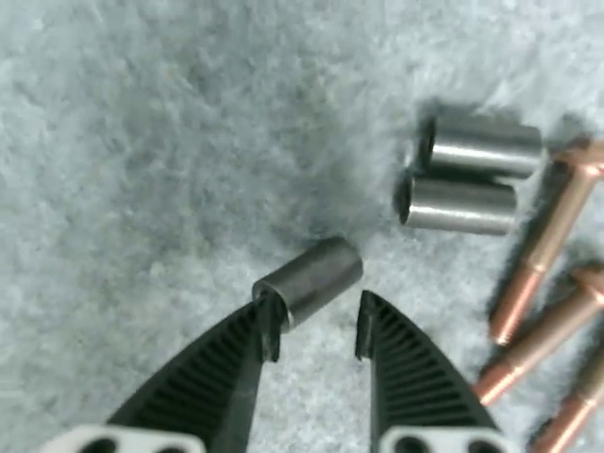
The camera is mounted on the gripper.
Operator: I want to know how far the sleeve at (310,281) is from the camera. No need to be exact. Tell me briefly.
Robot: Maybe 5 in.
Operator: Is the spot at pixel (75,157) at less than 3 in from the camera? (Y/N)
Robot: N.
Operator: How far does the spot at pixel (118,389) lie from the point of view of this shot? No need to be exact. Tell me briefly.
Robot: It's 6 in away.
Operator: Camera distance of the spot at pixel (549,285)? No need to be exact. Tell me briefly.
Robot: It's about 6 in away.
